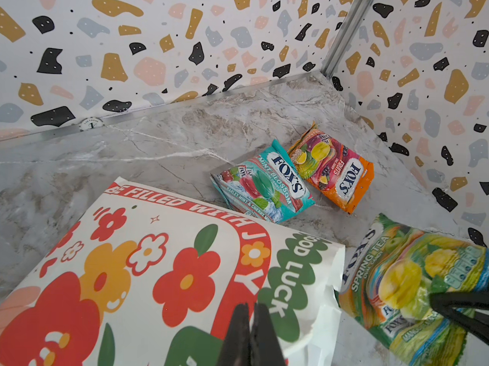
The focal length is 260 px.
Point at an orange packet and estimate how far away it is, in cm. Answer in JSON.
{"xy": [331, 166], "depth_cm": 49.5}
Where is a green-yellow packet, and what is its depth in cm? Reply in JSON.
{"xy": [408, 263], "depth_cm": 26.3}
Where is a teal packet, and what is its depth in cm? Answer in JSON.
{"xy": [263, 188], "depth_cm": 42.6}
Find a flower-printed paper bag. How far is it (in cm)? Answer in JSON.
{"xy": [115, 317], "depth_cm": 15.8}
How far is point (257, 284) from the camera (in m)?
0.146
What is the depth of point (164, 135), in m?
0.477
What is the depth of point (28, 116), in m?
0.413
